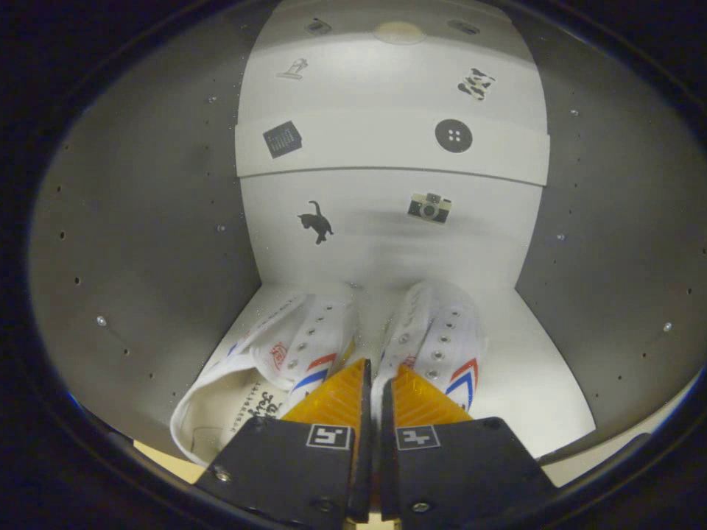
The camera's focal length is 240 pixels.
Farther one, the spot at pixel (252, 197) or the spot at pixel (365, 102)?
The spot at pixel (252, 197).
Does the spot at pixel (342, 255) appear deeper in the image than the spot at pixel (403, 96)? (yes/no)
Yes.
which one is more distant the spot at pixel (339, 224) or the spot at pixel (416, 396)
The spot at pixel (339, 224).
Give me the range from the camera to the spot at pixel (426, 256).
Approx. 26.5 cm.
